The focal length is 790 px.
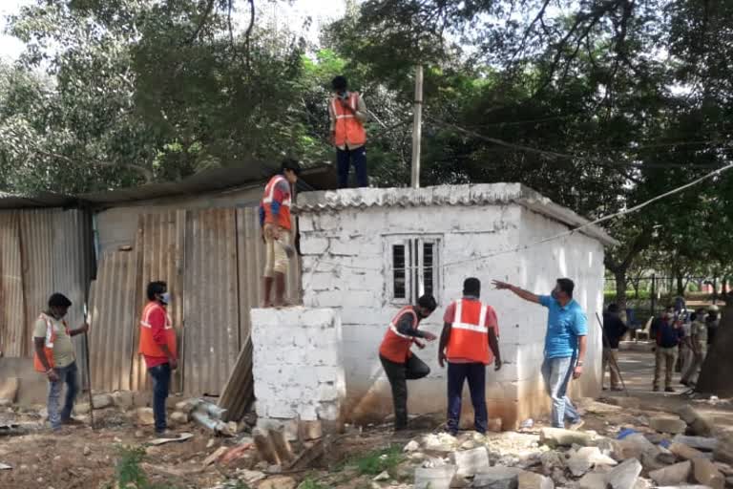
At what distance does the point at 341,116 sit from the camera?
881cm

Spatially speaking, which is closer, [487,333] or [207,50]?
[487,333]

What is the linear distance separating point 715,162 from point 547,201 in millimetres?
7558

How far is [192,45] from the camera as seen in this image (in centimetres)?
1251

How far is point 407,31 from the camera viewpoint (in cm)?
1346

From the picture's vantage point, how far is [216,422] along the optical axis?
8242 millimetres

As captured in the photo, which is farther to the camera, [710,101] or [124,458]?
[710,101]

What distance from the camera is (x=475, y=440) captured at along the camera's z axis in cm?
700

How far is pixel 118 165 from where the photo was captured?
17391mm

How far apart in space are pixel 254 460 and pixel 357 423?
1.30 metres

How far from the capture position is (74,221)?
10695 millimetres

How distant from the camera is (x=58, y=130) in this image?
17.2 m

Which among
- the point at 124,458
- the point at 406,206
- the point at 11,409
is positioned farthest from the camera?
the point at 11,409

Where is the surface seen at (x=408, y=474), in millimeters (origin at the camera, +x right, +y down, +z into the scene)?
(330, 1827, 6270)

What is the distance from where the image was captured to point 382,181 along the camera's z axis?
16953 mm

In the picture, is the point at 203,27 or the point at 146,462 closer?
the point at 146,462

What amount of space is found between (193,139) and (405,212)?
391 inches

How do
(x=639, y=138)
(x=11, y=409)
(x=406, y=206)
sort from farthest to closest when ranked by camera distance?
(x=639, y=138) > (x=11, y=409) > (x=406, y=206)

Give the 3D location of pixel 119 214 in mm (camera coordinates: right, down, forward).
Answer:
(-3303, -403, 10547)

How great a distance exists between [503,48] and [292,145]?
4.37 meters

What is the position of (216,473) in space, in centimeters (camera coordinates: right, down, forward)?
(-135, 206, 709)

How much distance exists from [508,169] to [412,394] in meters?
9.62

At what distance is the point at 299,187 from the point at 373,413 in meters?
2.97
